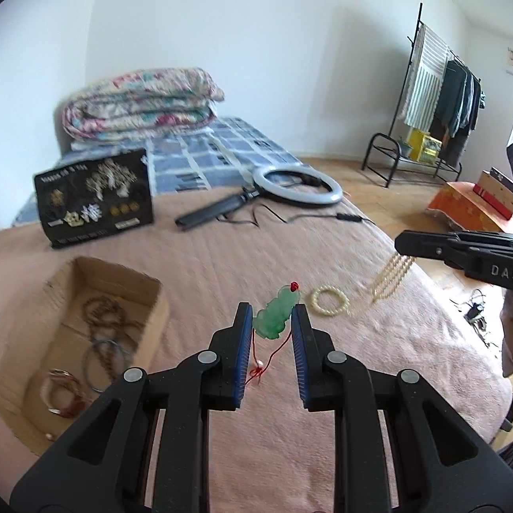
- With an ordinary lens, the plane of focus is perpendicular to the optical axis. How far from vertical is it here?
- 41°
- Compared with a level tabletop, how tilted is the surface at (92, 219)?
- 77°
